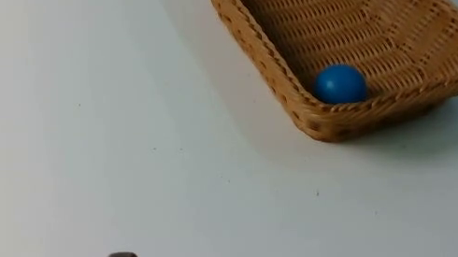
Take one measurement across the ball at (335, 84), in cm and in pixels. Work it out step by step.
True size ≈ 4.2 cm
Edges: (315, 84), (365, 84)
Apparent size = 365 - 315 = 50 px
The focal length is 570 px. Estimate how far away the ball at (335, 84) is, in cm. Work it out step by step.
Depth = focal length · true size / apparent size = 570 · 4.2 / 50 = 47.9 cm
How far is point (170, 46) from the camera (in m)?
0.588
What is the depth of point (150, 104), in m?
0.532
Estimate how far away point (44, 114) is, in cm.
52.4
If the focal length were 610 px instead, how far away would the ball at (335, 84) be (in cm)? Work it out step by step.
Depth = focal length · true size / apparent size = 610 · 4.2 / 50 = 51.2 cm
